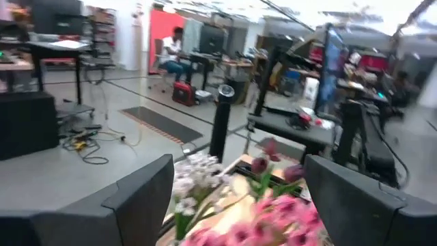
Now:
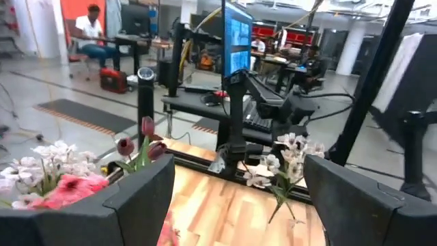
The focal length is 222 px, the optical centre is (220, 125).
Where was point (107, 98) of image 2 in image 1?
[177, 110]
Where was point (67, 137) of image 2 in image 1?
[144, 141]
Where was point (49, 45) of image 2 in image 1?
[134, 60]
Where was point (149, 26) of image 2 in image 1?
[222, 46]
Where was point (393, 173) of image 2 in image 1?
out of view
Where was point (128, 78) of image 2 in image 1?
[197, 92]
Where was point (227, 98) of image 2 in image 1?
[315, 124]
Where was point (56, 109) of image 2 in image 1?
[136, 115]
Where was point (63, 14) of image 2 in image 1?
[151, 34]
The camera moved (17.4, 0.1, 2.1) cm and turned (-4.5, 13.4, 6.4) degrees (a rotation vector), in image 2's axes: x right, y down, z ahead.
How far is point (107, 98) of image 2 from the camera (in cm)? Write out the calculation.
Same point in image 1: (177, 110)
Lens distortion: small
Without the rotation = (177, 110) rotated by (4.5, -13.4, -6.4) degrees = (116, 99)
Disparity in x = 116 − 107 = 9 px, too small to triangulate
Depth ≈ 373.9 cm
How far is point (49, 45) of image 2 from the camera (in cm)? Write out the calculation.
Same point in image 1: (134, 60)
Lens distortion: small
Without the rotation = (134, 60) rotated by (4.5, -13.4, -6.4) degrees = (54, 45)
Disparity in x = 54 − 49 = 5 px, too small to triangulate
Depth ≈ 496.8 cm
